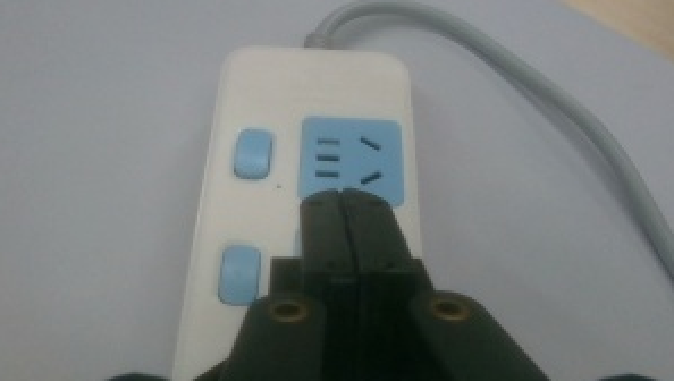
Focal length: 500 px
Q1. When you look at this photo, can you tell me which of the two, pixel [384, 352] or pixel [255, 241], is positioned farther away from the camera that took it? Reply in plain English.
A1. Pixel [255, 241] is the more distant one.

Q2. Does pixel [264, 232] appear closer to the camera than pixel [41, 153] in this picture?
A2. yes

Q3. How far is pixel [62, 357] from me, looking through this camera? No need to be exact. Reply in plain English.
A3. It's about 156 mm away.

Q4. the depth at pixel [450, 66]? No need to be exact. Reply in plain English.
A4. About 231 mm from the camera.

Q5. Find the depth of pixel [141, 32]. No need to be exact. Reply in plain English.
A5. Roughly 226 mm.

